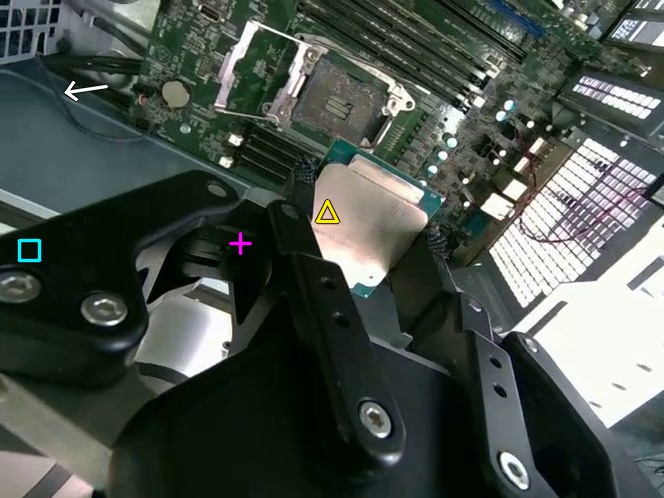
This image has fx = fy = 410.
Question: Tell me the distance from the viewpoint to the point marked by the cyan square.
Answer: 6.6 centimetres

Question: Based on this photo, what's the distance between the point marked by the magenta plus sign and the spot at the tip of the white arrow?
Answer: 29.8 centimetres

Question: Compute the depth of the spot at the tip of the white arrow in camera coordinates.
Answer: 31.2 centimetres

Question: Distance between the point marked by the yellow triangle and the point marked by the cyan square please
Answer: 9.2 centimetres

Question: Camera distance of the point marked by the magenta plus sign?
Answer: 10.3 centimetres

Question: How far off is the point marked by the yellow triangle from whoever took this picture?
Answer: 14.4 centimetres

